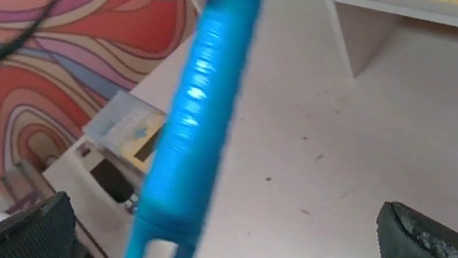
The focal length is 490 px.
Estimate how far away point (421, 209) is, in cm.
44.9
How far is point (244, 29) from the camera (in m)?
0.159
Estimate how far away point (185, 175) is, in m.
0.163
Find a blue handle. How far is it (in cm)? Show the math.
Pixel: (180, 181)
Edges: (160, 140), (221, 158)
Apparent span = √((221 − 160)² + (158 − 140)²) = 64 px
Physical span ≈ 2.1 cm
Depth = focal length × physical span ÷ apparent span = 490 × 2.1 ÷ 64 = 16.1 cm
